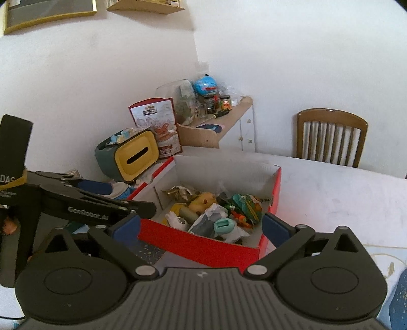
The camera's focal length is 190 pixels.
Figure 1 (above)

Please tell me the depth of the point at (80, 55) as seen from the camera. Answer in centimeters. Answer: 48.5 cm
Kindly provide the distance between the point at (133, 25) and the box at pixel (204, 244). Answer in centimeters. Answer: 91.2 cm
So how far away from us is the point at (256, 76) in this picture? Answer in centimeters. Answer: 104.9 cm
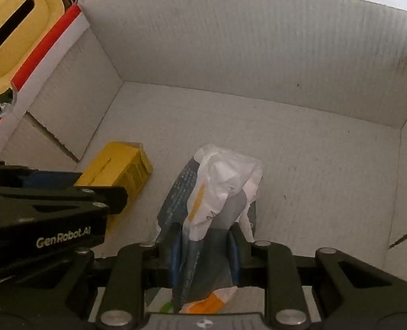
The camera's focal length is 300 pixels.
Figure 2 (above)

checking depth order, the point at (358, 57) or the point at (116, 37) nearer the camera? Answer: the point at (358, 57)
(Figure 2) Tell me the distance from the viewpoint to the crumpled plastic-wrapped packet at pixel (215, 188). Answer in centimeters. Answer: 12.2 cm
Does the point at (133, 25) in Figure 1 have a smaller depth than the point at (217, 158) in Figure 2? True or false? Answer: false
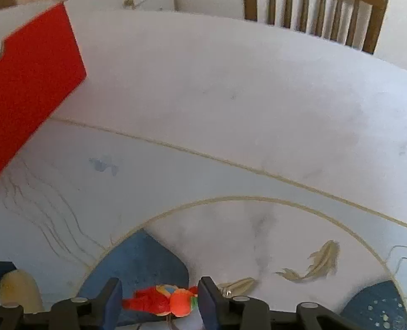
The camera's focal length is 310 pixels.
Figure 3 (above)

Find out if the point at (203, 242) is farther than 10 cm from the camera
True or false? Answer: true
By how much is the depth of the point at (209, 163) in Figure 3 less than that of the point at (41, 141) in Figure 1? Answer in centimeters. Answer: 18.0 cm
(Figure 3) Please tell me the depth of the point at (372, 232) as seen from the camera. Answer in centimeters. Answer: 21.5 cm
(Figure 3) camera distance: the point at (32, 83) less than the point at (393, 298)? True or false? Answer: false
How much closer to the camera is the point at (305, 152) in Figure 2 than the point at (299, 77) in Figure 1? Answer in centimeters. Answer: 70.4 cm
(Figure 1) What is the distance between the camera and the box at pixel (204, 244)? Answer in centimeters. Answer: 27.6 cm
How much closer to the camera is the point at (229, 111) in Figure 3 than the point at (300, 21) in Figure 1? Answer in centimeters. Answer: 41.0 cm
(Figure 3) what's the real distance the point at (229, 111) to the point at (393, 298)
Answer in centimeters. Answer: 22.1 cm
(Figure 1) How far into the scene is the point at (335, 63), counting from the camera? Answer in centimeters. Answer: 75.8 cm
